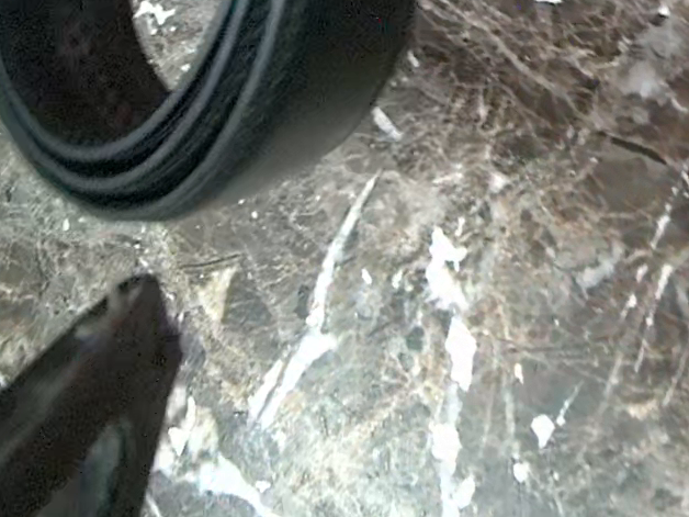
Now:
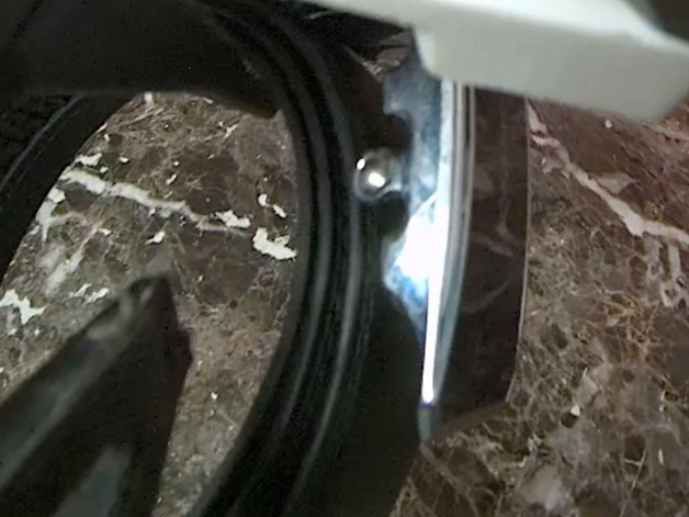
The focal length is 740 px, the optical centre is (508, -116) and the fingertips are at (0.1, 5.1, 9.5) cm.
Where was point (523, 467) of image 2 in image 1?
[616, 65]
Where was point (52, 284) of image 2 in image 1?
out of view
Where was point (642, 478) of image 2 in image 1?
out of view
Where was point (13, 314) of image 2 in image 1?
[151, 19]
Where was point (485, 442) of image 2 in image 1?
[577, 51]
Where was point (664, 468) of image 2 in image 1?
out of view
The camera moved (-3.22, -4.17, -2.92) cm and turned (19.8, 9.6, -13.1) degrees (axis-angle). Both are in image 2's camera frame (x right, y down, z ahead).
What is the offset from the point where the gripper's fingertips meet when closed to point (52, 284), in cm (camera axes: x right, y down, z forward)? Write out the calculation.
Match in image 1: out of view, so can't triangulate
Estimated depth ≈ 26.6 cm
Right of the camera ≈ -16.5 cm
Down from the camera ≈ 13.4 cm
From the fingertips = (right, down, depth) - fingertips = (-16.5, 13.4, 26.6) - (0.1, 5.1, 9.5) = (-16.6, 8.3, 17.1) cm
Between the fingers? no
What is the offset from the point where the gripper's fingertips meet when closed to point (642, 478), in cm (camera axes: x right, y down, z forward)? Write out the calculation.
Match in image 1: out of view, so can't triangulate
Estimated depth ≈ 21.7 cm
Right of the camera ≈ 3.9 cm
Down from the camera ≈ 16.2 cm
From the fingertips = (right, down, depth) - fingertips = (3.9, 16.2, 21.7) - (0.1, 5.1, 9.5) = (3.8, 11.1, 12.2) cm
Between the fingers? no
